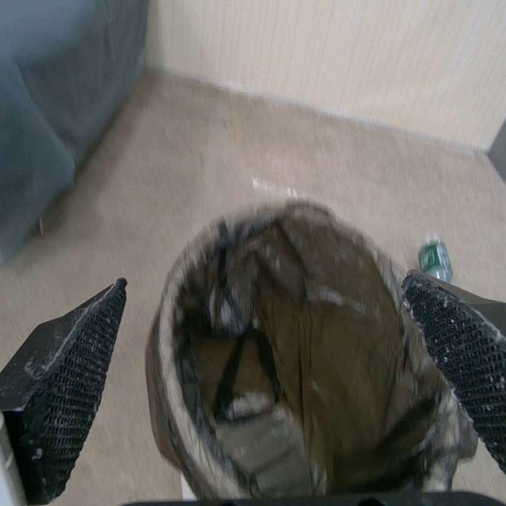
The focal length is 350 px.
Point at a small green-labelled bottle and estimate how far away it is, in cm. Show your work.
Position in the image: (436, 259)
Edge pixels: (419, 263), (449, 256)
Size in pixels = sqrt((449 - 419)**2 + (263 - 256)**2) = 31 px
Actual size ~ 6.0 cm
Distance from the camera = focal length * actual size / size in pixels = 350 * 6.0 / 31 = 67.7 cm
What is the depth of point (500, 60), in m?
1.010
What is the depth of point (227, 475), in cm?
23.1
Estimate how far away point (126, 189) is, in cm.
74.6
